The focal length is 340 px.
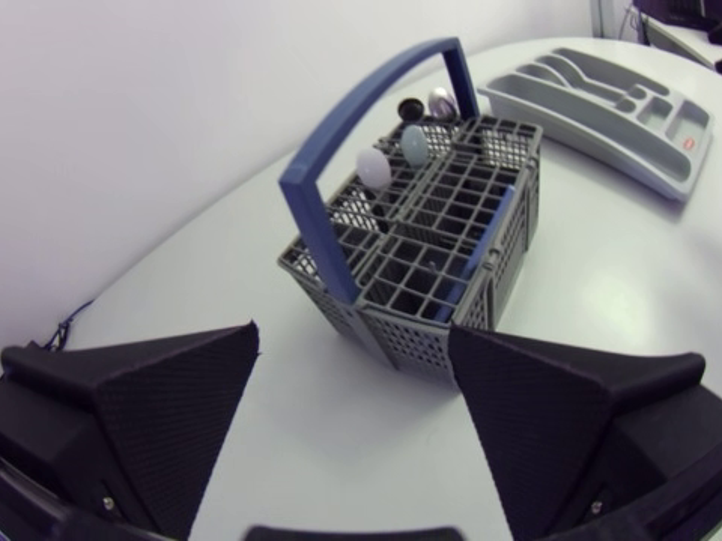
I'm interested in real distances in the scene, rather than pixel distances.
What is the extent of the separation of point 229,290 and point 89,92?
0.424m

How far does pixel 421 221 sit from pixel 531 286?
148 mm

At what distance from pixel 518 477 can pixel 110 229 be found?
712mm

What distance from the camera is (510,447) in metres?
0.076

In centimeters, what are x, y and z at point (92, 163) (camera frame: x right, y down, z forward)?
(-47.7, -18.1, 44.5)

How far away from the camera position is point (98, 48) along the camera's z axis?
338 millimetres

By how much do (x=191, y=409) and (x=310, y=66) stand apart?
2.132 feet

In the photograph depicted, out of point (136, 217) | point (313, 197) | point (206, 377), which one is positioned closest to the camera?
point (206, 377)

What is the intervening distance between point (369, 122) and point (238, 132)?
9.87 inches

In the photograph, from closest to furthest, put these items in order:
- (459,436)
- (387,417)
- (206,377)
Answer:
1. (206,377)
2. (459,436)
3. (387,417)

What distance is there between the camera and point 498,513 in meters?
0.193

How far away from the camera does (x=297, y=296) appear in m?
0.393

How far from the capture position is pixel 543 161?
1.297 feet

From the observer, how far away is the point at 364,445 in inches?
10.37

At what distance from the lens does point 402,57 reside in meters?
0.188

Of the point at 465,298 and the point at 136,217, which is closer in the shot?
the point at 465,298

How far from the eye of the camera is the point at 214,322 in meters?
0.412

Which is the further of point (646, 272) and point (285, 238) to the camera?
point (285, 238)

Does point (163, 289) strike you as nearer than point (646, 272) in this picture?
No

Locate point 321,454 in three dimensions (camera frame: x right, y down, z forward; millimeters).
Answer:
(-34, 163, 269)

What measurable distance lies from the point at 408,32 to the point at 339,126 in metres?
0.646

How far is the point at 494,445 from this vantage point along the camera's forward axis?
0.085 m

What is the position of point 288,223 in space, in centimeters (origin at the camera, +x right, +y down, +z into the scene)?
(-10.7, -6.9, 48.9)
